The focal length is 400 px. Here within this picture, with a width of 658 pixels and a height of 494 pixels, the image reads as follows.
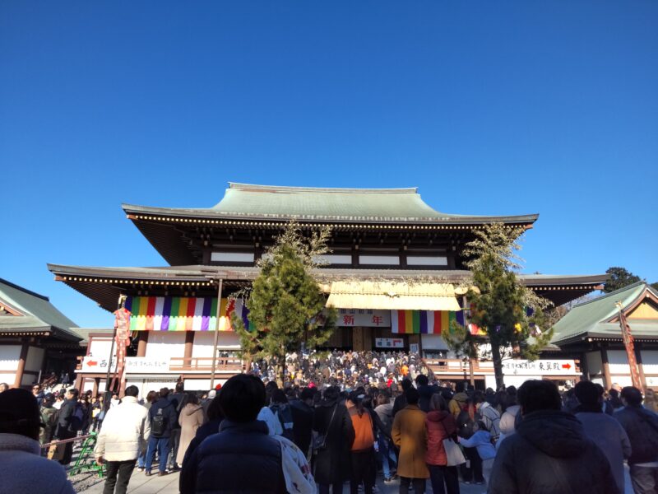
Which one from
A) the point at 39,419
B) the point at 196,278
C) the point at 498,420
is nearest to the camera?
the point at 39,419

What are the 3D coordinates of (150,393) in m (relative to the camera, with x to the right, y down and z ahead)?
(-3.82, 3.15, 8.53)

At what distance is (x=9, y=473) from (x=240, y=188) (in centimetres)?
2574

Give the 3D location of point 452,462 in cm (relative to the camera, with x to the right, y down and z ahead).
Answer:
(155, 270, 499)

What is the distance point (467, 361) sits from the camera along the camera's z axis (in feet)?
52.5

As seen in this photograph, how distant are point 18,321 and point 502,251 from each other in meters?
21.9

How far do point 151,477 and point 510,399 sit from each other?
6965 millimetres

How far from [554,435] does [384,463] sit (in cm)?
586

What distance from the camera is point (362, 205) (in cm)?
2448

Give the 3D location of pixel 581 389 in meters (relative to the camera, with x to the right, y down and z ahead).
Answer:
(2.37, 1.33, 3.72)

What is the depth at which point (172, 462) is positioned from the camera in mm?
9297

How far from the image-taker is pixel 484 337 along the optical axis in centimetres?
1398

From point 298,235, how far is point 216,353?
599cm

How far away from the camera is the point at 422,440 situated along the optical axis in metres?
5.09

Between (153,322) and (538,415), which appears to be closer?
(538,415)

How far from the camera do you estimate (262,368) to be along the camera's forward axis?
603 inches

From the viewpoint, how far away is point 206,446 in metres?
2.27

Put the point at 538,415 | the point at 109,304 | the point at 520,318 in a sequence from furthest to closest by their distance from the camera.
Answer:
the point at 109,304, the point at 520,318, the point at 538,415

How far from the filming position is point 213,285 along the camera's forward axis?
1639cm

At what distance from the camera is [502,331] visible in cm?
1248

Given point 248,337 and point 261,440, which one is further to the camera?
point 248,337

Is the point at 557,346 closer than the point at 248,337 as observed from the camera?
No

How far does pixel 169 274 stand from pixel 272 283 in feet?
18.9
